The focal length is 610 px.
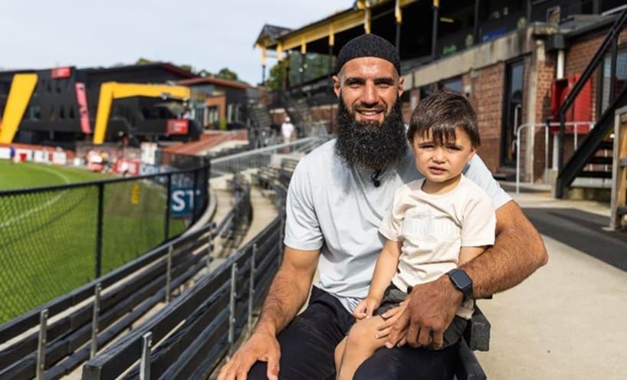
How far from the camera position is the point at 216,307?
410 cm

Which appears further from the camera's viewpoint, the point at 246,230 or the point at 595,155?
the point at 246,230

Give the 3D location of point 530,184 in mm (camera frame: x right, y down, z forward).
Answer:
(5063, -134, 14281)

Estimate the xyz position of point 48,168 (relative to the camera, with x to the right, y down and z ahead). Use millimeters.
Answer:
(-17087, -1360, 39406)

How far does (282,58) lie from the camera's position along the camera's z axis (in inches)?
1547

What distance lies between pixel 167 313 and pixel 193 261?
4084 mm

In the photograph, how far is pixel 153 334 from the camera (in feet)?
8.90

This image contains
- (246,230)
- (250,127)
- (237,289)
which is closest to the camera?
(237,289)

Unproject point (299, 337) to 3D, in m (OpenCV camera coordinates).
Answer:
(-0.06, 0.65, 2.69)

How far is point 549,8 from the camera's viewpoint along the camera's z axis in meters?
20.4

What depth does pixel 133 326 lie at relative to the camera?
6.21m

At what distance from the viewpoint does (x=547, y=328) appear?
4094 mm

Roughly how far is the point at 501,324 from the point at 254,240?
2.22 metres

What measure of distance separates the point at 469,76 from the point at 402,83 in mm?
16362

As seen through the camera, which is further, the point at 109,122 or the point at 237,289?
the point at 109,122

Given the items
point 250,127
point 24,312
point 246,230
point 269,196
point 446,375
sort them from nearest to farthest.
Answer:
point 446,375
point 24,312
point 246,230
point 269,196
point 250,127

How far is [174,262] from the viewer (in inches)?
252

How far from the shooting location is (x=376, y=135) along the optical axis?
2.79 meters

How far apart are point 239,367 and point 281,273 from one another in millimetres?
653

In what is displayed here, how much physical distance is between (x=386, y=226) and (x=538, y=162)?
13.2 m

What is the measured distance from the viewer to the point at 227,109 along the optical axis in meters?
61.7

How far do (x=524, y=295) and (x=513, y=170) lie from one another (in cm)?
1160

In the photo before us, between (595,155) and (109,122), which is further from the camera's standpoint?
(109,122)
